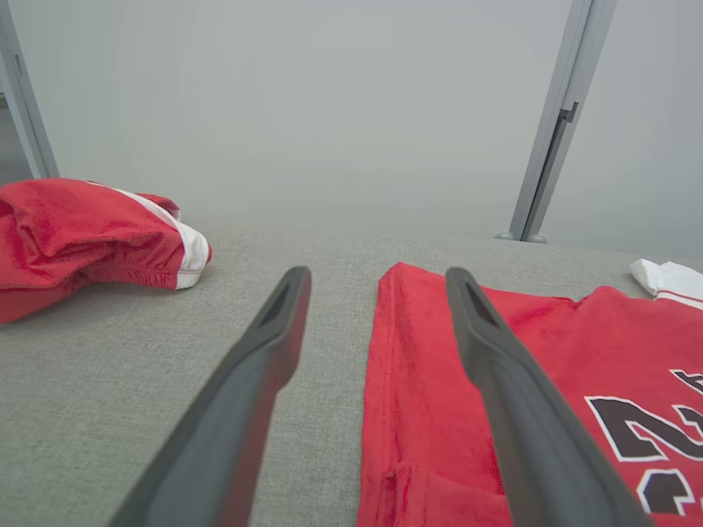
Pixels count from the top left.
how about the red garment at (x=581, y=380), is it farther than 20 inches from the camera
no
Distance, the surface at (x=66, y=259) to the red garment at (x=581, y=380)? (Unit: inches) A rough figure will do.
approximately 14 inches
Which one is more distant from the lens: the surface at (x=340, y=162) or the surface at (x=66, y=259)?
the surface at (x=340, y=162)
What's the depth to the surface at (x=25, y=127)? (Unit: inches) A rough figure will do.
approximately 30 inches
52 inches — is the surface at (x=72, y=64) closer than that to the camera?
yes
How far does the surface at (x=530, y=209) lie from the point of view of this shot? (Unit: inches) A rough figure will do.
approximately 27 inches
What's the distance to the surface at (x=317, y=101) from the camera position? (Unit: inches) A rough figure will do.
approximately 25 inches
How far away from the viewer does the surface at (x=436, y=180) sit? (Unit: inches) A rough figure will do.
approximately 27 inches
